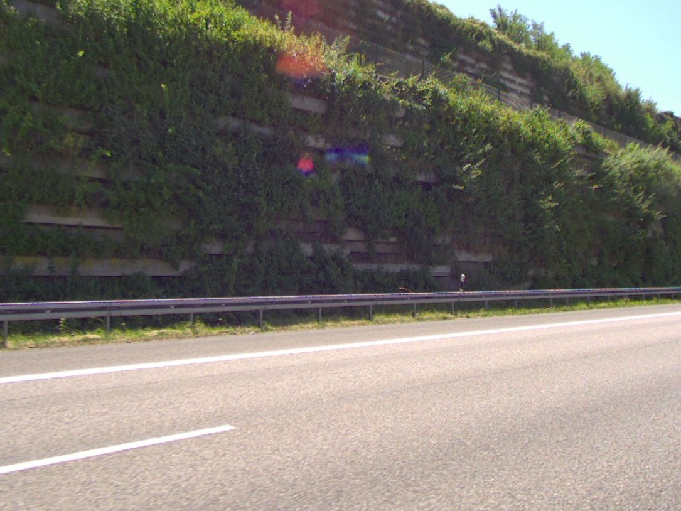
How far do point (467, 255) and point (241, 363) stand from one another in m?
18.5

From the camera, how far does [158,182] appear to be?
16536 mm

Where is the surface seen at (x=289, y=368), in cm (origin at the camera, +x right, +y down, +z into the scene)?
(-76, 160, 906)

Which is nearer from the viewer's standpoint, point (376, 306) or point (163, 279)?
point (163, 279)

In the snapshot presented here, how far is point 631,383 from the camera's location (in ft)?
27.7

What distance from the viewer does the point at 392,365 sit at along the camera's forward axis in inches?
377

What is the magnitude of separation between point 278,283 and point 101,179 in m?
5.84

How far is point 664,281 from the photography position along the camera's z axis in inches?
1545

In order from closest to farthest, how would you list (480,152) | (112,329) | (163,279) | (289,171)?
(112,329), (163,279), (289,171), (480,152)

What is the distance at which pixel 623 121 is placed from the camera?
50.4 meters

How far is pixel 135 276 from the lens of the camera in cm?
1615

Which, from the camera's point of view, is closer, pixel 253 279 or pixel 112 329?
pixel 112 329

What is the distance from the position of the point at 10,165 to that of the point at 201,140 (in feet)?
17.6

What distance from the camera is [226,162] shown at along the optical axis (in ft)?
60.2

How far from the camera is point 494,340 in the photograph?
43.9 ft

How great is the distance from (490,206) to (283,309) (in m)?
13.3

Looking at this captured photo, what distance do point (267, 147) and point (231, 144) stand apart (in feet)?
3.84

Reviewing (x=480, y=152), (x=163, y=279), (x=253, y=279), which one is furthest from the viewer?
(x=480, y=152)

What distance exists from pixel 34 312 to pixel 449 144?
761 inches

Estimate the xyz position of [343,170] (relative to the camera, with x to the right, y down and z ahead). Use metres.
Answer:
(0.07, -2.90, 22.28)

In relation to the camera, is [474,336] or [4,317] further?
[474,336]

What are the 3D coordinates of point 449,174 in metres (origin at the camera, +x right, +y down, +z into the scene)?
(4.42, -3.16, 25.80)

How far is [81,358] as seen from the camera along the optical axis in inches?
382
